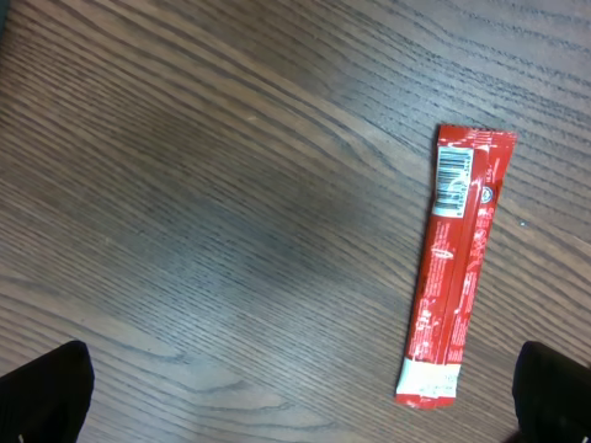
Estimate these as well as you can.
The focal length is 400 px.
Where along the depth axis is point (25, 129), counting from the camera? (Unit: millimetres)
Point (25, 129) sits about 201 millimetres away.
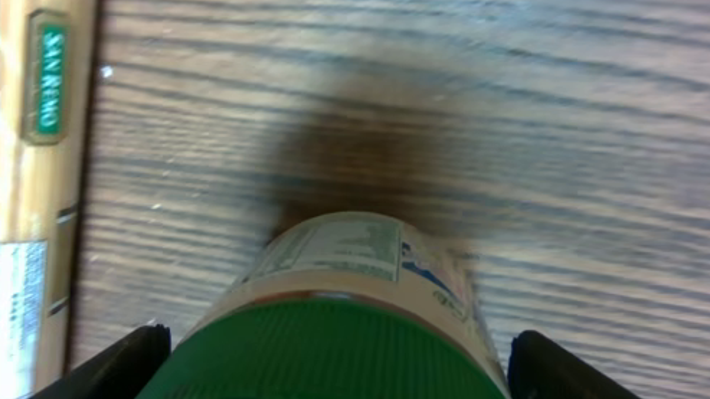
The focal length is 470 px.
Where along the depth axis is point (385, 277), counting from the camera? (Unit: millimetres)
Point (385, 277) sits about 84 millimetres away.
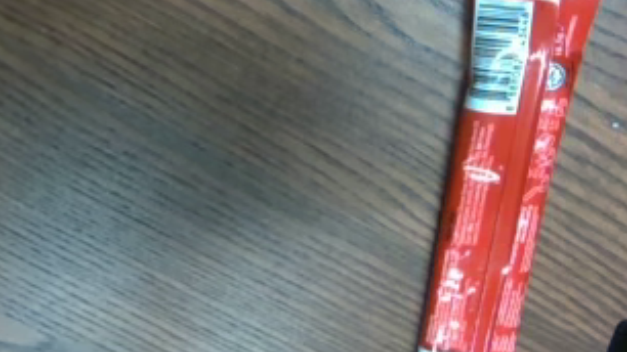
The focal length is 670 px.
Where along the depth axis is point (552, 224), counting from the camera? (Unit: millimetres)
Point (552, 224) sits about 224 millimetres away.
